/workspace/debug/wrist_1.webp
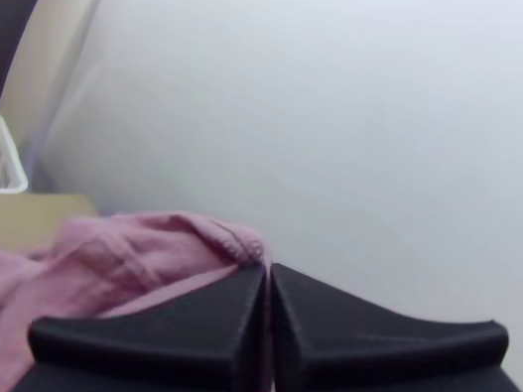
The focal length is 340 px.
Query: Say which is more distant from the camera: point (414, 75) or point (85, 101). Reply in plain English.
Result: Checking point (414, 75) against point (85, 101), the farther from the camera turns out to be point (85, 101).
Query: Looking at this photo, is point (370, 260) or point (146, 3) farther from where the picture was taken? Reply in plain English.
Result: Of point (370, 260) and point (146, 3), the more distant from the viewpoint is point (146, 3).
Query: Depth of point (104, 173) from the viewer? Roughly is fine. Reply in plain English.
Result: The z-distance from the camera to point (104, 173) is 76 cm.
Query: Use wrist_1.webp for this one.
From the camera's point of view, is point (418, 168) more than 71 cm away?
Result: No.
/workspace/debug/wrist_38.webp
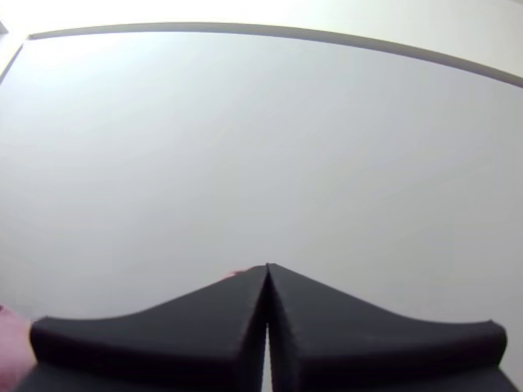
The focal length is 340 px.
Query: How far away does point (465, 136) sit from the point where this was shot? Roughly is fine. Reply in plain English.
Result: Point (465, 136) sits 65 cm from the camera.
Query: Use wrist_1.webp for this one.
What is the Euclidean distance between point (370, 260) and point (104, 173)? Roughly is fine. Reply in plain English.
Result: The Euclidean distance from point (370, 260) to point (104, 173) measures 63 cm.
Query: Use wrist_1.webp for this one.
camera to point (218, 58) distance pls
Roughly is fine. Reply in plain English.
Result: The estimated depth of point (218, 58) from the camera is 60 cm.
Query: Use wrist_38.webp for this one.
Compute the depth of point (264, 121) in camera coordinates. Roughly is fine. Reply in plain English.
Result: The camera sees point (264, 121) at a depth of 73 cm.
